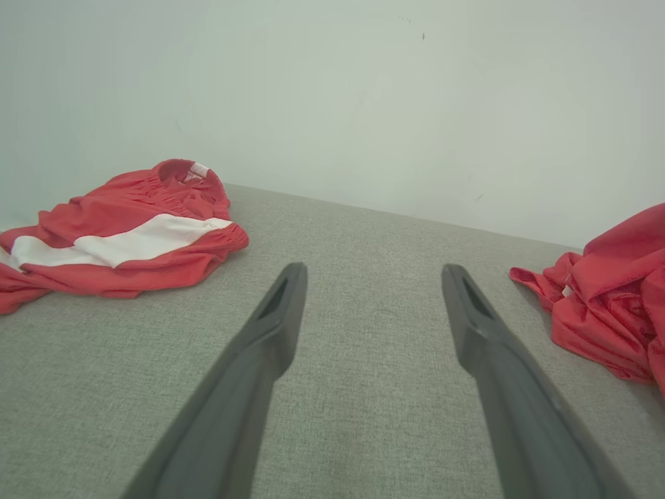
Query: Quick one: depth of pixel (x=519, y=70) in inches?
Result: Pixel (x=519, y=70) sits 21.6 inches from the camera.
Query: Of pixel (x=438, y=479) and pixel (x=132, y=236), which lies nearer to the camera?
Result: Of pixel (x=438, y=479) and pixel (x=132, y=236), the camera is closer to pixel (x=438, y=479).
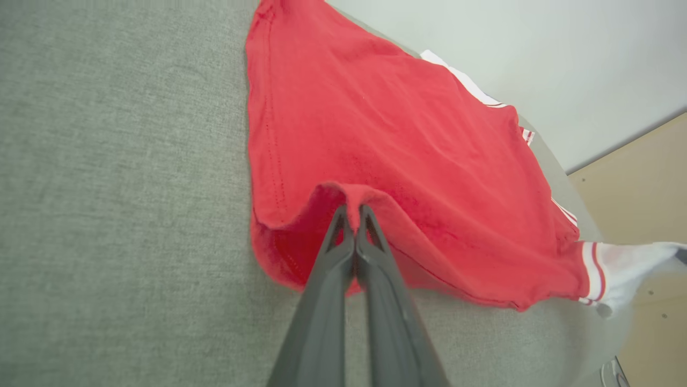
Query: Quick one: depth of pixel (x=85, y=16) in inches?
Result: Pixel (x=85, y=16) sits 5.4 inches from the camera.
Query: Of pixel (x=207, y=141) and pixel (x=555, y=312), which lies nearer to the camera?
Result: Of pixel (x=207, y=141) and pixel (x=555, y=312), the camera is closer to pixel (x=207, y=141).
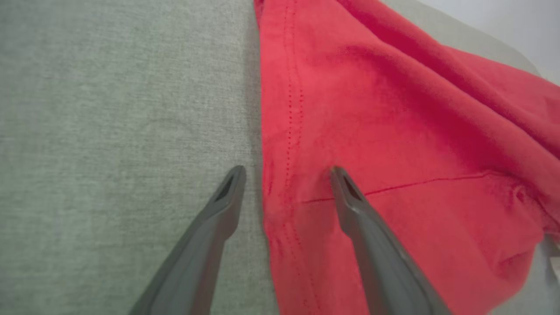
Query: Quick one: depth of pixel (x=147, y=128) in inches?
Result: Pixel (x=147, y=128) sits 3.8 inches from the camera.
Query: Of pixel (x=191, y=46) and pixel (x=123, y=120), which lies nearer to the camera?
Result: Of pixel (x=191, y=46) and pixel (x=123, y=120), the camera is closer to pixel (x=123, y=120).
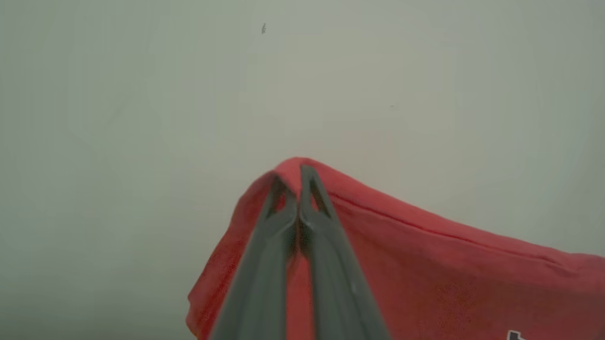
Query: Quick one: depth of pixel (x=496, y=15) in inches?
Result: Pixel (x=496, y=15) sits 13.9 inches from the camera.
